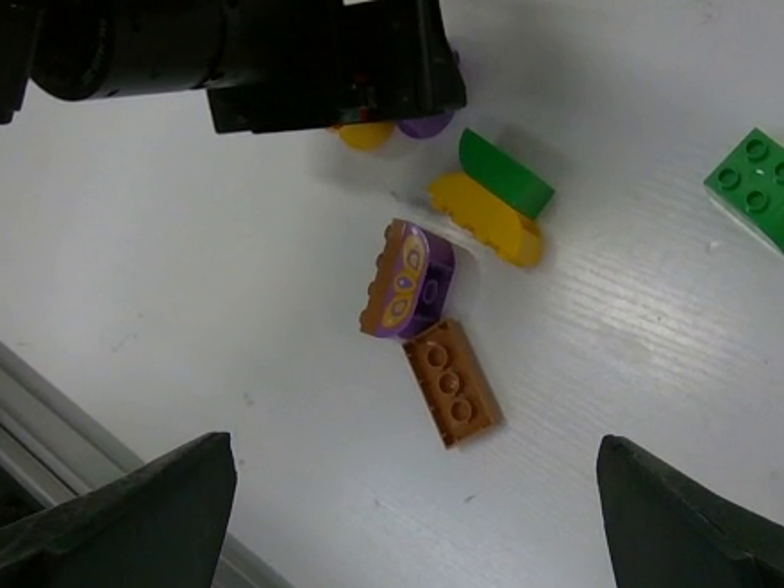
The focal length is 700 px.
1. Moving left or right — which one takes the gripper away from the yellow lego near (474, 210)?
left
2. answer left or right: which way must the green square brick near (759, 183) move to be horizontally centred in the image?
left
3. Which direction, right or left, gets the purple lego near (418, 260) over to the green square brick near (759, 183)?
right
